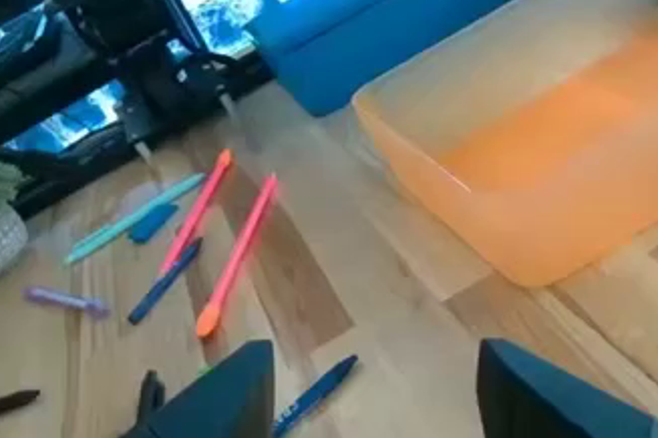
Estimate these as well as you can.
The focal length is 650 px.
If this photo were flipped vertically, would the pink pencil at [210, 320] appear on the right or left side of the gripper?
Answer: left
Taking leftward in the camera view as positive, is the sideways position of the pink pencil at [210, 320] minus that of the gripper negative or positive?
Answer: positive
